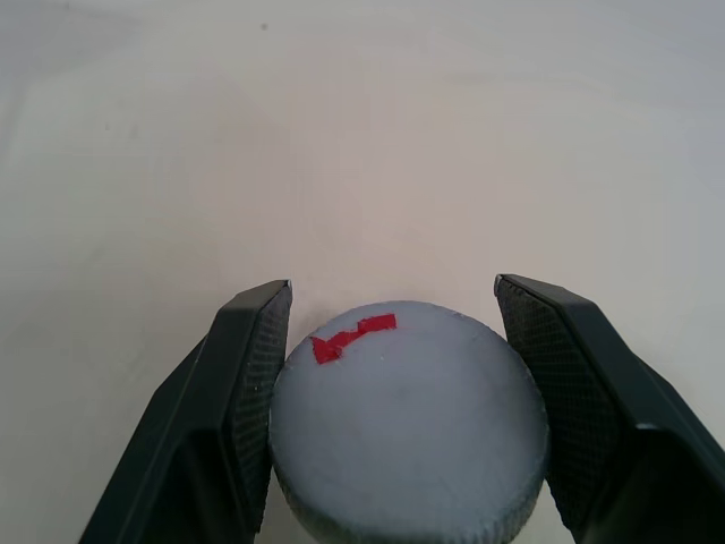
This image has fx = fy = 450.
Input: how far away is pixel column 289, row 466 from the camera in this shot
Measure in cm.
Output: 6.7 centimetres
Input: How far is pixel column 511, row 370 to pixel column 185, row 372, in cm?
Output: 5.3 centimetres
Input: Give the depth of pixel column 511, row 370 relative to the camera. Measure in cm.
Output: 7.7 centimetres
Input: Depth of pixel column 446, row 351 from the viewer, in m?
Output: 0.077 metres
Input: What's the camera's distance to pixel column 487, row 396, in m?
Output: 0.072 metres
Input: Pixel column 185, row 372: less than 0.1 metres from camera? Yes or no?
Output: yes
